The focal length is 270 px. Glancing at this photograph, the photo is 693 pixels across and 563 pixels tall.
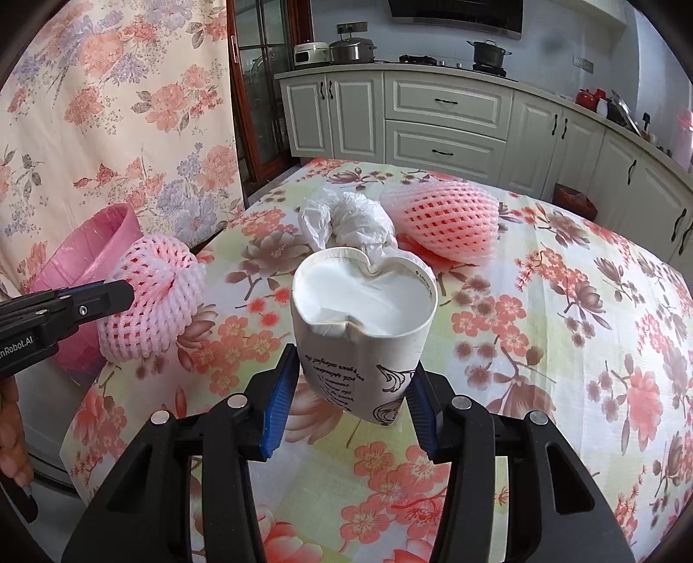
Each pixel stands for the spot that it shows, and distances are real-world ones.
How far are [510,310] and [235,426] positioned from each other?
223mm

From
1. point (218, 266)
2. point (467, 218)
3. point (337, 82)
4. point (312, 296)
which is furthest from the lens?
point (337, 82)

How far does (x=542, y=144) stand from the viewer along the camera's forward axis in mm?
1034

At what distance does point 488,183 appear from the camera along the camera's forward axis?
138.4cm

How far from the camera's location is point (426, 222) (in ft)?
0.73

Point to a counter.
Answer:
(556, 92)

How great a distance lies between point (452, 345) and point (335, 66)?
1.75m

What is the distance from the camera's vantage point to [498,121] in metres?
1.09

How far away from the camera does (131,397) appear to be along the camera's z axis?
0.551 ft

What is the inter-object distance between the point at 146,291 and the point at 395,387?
15.9 cm

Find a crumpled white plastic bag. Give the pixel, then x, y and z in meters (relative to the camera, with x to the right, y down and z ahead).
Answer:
(355, 221), at (0.006, -0.053, 0.217)

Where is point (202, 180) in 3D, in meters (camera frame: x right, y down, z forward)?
(-0.358, -0.258, 0.548)

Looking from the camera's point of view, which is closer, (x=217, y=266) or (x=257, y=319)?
(x=257, y=319)

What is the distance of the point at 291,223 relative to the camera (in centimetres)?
31.2

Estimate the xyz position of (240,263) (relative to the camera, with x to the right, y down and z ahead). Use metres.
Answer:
(-0.117, -0.025, 0.272)

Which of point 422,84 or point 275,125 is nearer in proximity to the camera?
point 422,84

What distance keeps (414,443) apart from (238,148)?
2098mm

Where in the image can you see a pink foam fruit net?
(446,221)

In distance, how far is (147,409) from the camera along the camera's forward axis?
0.16m

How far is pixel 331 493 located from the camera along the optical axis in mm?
126
